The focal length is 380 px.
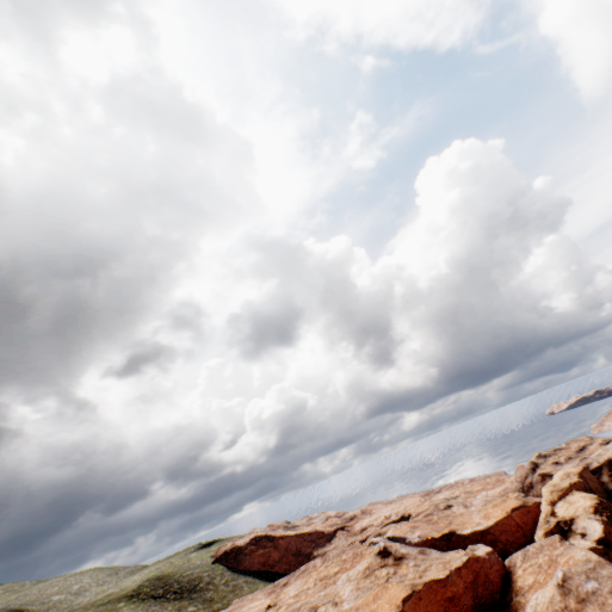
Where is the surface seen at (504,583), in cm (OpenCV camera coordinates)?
(2611, 3656, 4627)

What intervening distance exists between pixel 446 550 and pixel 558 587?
88.1ft

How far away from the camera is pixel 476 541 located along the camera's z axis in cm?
5744

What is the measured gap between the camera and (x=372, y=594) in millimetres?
42272

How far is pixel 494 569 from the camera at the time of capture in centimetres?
4661

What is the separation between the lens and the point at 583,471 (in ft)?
203

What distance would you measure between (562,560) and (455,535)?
2113 cm

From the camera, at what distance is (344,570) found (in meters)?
58.9

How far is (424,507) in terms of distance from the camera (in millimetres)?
75291

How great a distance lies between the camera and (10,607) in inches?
3190

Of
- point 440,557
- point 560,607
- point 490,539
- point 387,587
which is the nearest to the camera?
point 560,607

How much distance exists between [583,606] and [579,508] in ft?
80.6

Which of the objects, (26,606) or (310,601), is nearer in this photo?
(310,601)

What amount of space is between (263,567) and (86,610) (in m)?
32.4

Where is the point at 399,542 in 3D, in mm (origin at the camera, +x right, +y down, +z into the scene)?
(16385, 41020, 62676)

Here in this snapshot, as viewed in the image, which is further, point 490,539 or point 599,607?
point 490,539

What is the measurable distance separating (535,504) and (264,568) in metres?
53.3

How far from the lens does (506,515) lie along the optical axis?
5800cm

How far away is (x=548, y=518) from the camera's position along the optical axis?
5339cm

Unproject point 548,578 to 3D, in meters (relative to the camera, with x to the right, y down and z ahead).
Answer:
(28.08, 31.51, 40.43)

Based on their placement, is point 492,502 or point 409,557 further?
point 492,502

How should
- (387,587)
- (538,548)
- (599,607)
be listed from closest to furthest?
1. (599,607)
2. (387,587)
3. (538,548)

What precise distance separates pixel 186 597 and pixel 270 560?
17285mm
